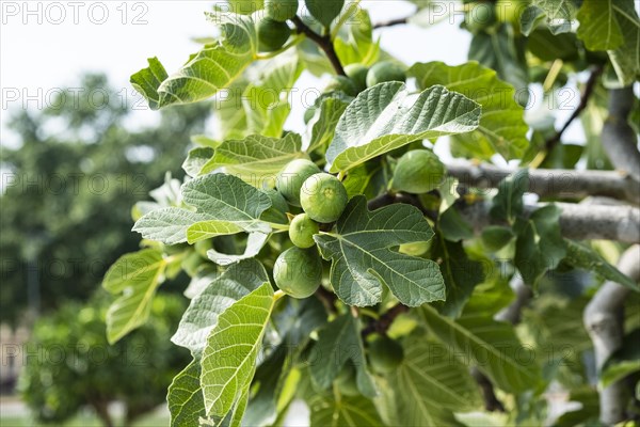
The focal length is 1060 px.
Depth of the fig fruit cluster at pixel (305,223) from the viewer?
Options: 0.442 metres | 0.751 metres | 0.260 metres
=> 0.751 metres
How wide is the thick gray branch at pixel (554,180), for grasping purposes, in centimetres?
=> 2.4 centimetres
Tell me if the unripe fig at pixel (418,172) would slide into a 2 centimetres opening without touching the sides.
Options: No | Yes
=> No
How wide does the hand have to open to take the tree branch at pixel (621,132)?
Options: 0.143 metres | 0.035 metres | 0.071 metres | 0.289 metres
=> 0.035 metres
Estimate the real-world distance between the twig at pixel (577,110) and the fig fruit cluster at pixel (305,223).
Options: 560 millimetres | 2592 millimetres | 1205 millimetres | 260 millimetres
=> 560 millimetres
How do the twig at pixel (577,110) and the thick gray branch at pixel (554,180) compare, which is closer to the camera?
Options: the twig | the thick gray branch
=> the thick gray branch
